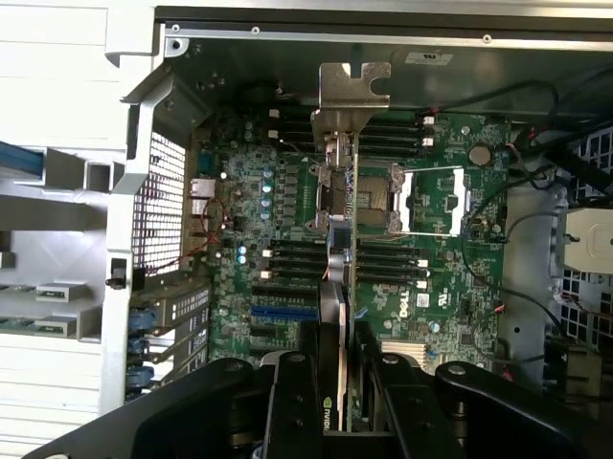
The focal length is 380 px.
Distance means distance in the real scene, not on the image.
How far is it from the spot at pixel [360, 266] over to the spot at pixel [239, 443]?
About 27.8 cm.
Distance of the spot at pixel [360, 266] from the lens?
About 36.8 cm.
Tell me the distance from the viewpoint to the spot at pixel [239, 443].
About 10.1 cm.
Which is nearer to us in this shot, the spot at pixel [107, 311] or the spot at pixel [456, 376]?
The spot at pixel [456, 376].
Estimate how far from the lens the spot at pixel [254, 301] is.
About 37.9 cm.
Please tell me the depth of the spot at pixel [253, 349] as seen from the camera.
About 37.7 cm.
